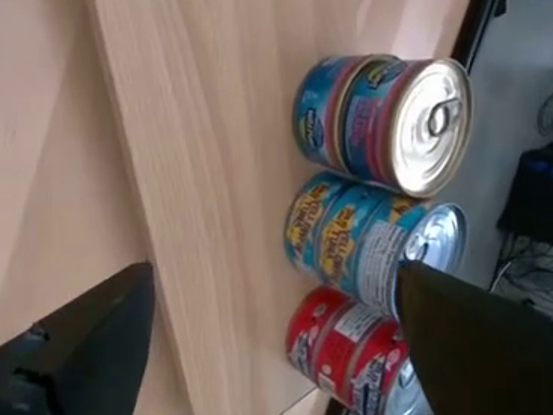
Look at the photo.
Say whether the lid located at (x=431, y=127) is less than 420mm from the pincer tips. Yes.
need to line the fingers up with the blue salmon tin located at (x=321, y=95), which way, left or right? Right.
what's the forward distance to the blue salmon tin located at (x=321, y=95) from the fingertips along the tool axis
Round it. About 23cm.
